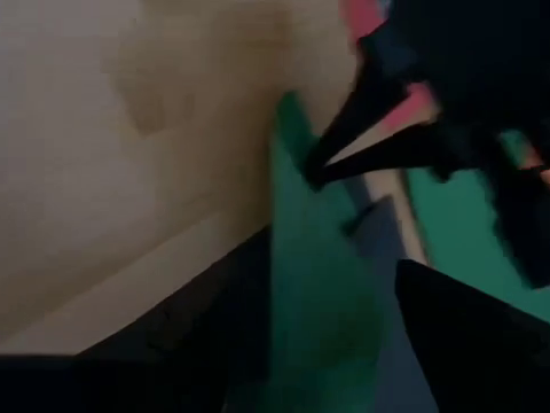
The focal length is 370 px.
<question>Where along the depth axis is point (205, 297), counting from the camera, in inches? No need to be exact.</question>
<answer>3 in.</answer>
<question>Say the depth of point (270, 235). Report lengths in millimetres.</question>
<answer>202 mm.</answer>
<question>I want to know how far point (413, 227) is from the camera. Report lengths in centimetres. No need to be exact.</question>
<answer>28 cm.</answer>
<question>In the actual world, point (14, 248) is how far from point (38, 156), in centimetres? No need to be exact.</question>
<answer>3 cm.</answer>
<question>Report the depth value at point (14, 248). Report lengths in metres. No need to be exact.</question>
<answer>0.13 m.</answer>
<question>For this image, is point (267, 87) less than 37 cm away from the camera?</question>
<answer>Yes.</answer>
